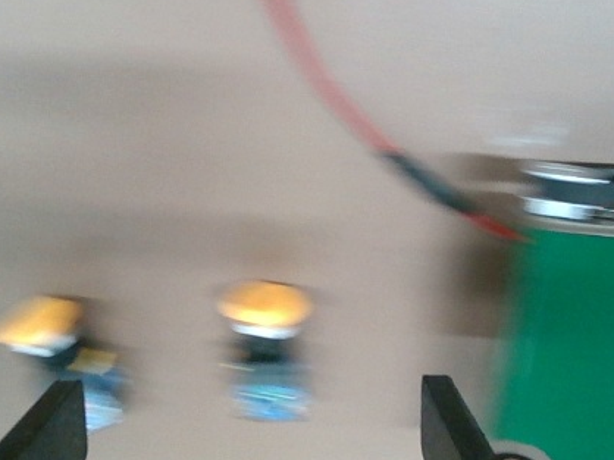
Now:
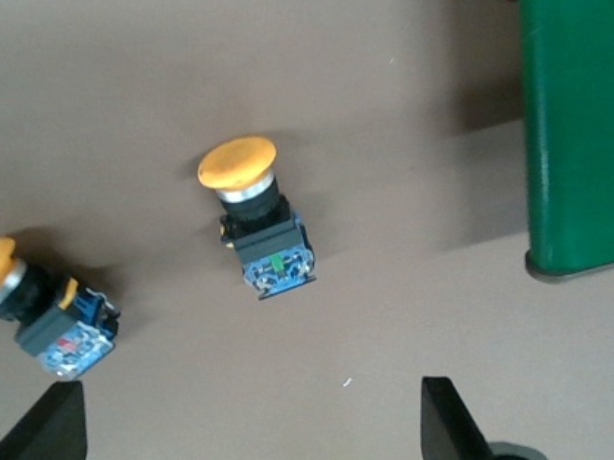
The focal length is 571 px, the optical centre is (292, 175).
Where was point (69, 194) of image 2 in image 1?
[126, 283]
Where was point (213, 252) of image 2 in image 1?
[223, 366]
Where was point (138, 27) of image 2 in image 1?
[227, 179]
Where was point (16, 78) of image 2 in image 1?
[123, 187]
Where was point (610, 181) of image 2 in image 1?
[556, 421]
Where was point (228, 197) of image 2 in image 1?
[249, 330]
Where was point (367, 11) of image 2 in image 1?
[403, 219]
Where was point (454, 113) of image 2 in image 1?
[450, 317]
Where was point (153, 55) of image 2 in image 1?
[230, 201]
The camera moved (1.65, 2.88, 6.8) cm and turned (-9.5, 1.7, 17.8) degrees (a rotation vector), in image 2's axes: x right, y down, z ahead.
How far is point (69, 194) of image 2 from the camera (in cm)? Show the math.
Same point in image 1: (126, 283)
Lens distortion: small
With the camera's turn undone = (126, 283) rotated by (9.5, -1.7, -17.8) degrees = (138, 236)
Disparity in x = 138 - 69 = 69 px
Pixels from centre = 138 - 292 = -154 px
Depth = (focal length * move right - pixels from centre * move ahead) / disparity = (571 * 1.65 - (-154) * 6.8) / 69 = (942.15 - (-1047.2)) / 69 = 1989.35 / 69 = 28.8 cm
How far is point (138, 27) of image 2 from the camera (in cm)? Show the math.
Same point in image 1: (227, 179)
Lens distortion: small
With the camera's turn undone = (227, 179) rotated by (9.5, -1.7, -17.8) degrees = (199, 108)
Disparity in y = 108 - 27 = 81 px
Pixels from centre = 108 - 175 = -67 px
Depth = (focal length * move down - pixels from centre * move ahead) / disparity = (571 * 2.88 - (-67) * 6.8) / 81 = (1644.48 - (-455.6)) / 81 = 2100.08 / 81 = 25.9 cm
